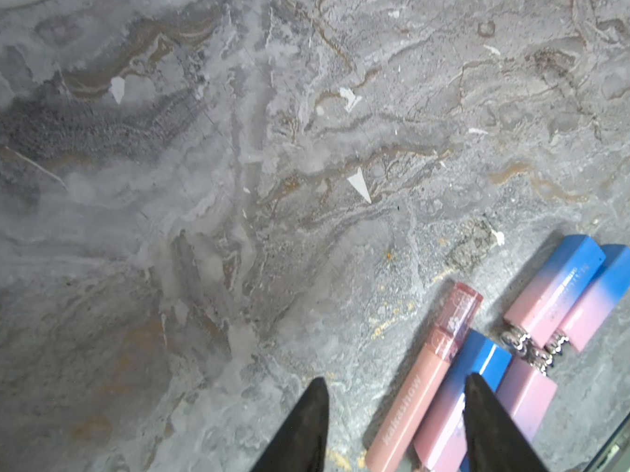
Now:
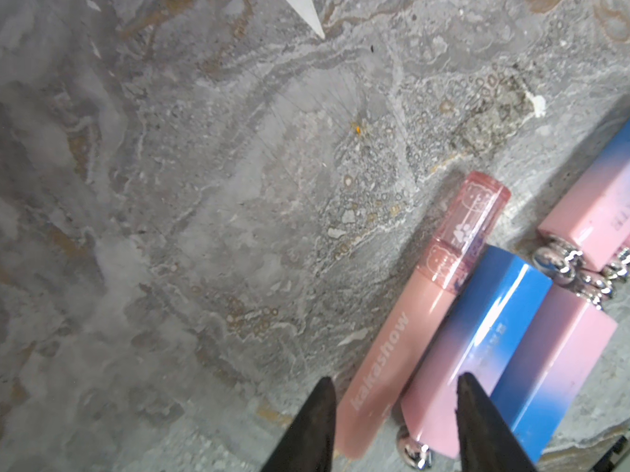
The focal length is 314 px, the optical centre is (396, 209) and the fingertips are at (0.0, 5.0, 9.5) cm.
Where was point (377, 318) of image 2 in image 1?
[398, 380]
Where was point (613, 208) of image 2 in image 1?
[547, 307]
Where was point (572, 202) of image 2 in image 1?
[523, 301]
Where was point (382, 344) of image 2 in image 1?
[403, 397]
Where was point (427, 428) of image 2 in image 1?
[433, 460]
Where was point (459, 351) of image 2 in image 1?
[452, 404]
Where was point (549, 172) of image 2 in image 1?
[509, 280]
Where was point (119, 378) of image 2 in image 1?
[231, 420]
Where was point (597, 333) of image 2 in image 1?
[543, 394]
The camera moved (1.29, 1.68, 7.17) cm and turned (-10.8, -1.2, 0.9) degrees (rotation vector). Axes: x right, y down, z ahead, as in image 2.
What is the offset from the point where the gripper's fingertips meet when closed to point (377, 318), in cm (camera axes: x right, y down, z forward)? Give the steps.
Match in image 1: (398, 380)
Lens distortion: small
Corrected for the turn = (398, 380) rotated by (10.8, 1.2, -0.9) degrees = (406, 310)
Disparity in x = 406 - 377 = 29 px
Pixels from centre = 406 - 396 = 10 px
Depth = (focal length * move right - pixels from centre * move ahead) / disparity = (314 * 1.29 - 10 * 7.17) / 29 = (405.06 - 71.7) / 29 = 333.36 / 29 = 11.5 cm
Right of the camera ~ -0.7 cm
Down from the camera ~ 3.7 cm
From the fingertips = (right, down, depth) - fingertips = (-0.7, 3.7, 11.5) - (0.0, 5.0, 9.5) = (-0.7, -1.3, 2.0) cm
Would the fingertips close on that exact spot? no
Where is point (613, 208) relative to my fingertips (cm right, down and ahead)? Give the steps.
Match in image 1: (547, 307)
Lens distortion: small
Corrected for the turn = (547, 307) rotated by (10.8, 1.2, -0.9) degrees = (550, 243)
Disparity in x = 550 - 613 = -63 px
Pixels from centre = 550 - 396 = 154 px
Depth = (focal length * move right - pixels from centre * move ahead) / disparity = (314 * 1.29 - 154 * 7.17) / (-63) = (405.06 - 1104.18) / (-63) = -699.12 / (-63) = 11.1 cm
Right of the camera = (x - centre x) * depth / focal length = (613 - 396) * 11.1 / 314 = 7.7 cm
Down from the camera = (y - centre y) * depth / focal length = (208 - 209) * 11.1 / 314 = 0.0 cm
From the fingertips = (right, down, depth) - fingertips = (7.7, 0.0, 11.1) - (0.0, 5.0, 9.5) = (7.7, -5.0, 1.6) cm
Would the fingertips close on that exact spot? no
